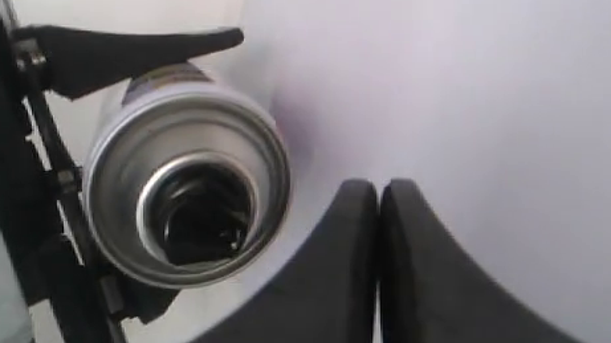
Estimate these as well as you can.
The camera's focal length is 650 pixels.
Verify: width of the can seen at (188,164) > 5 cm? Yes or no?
Yes
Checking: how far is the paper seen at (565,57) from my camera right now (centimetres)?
19.0
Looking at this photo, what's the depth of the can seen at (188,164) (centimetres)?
21.4
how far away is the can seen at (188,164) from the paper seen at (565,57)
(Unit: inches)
4.8
